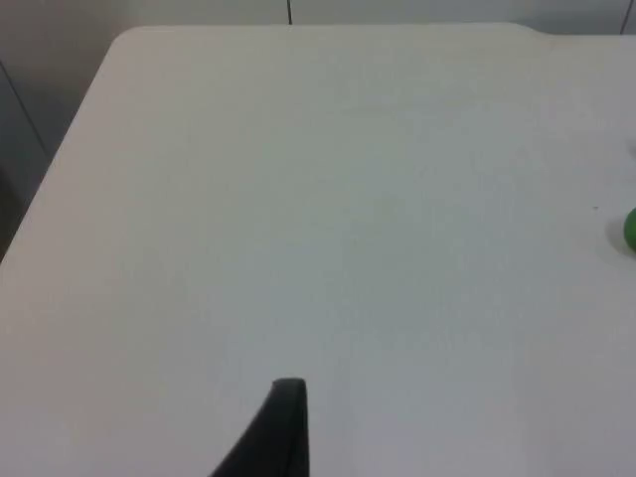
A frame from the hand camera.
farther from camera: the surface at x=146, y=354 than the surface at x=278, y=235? nope
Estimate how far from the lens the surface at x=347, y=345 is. approximately 17.7 in
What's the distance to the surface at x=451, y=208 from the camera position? approximately 21.4 in
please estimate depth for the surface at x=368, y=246 approximately 20.3 in
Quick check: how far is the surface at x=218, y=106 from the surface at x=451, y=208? approximately 11.0 in
